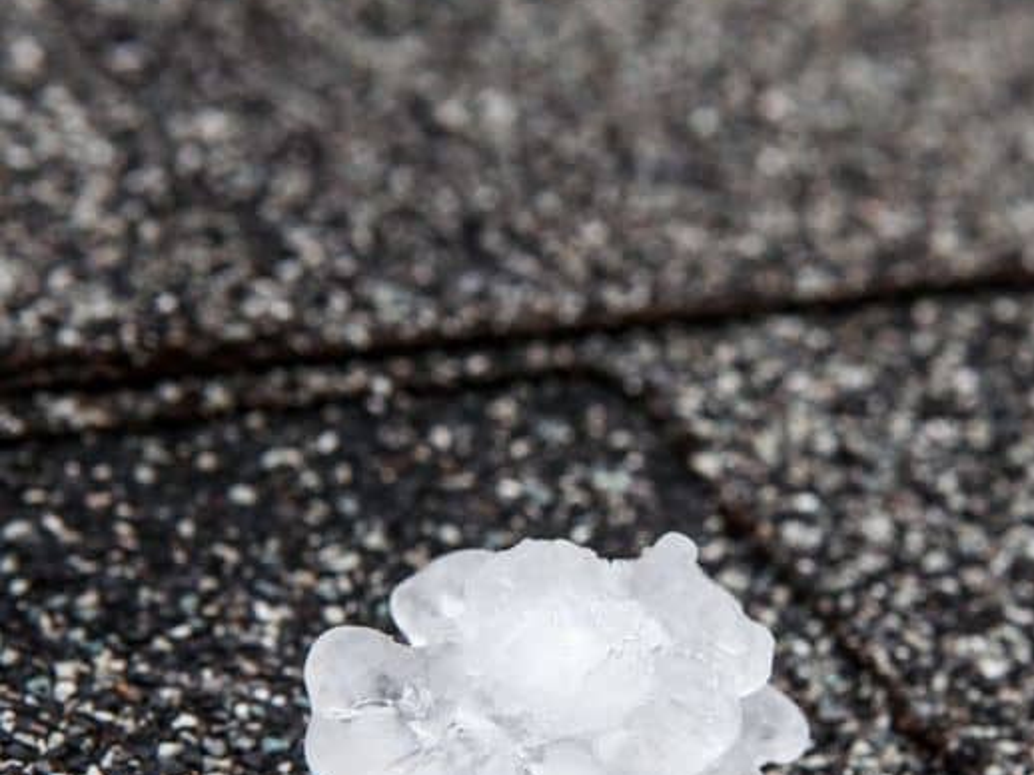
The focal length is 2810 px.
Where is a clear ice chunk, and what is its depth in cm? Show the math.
Position in the image: (557, 734)
Edge pixels: (310, 698), (793, 758)
Size in the image = sqrt((793 - 310)^2 + (758 - 698)^2) = 487 px
Actual size ≈ 4.3 cm
Depth = focal length * actual size / size in the image = 2810 * 4.3 / 487 = 24.8 cm
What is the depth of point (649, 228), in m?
0.336
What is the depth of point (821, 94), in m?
0.370
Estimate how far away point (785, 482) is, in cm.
30.2
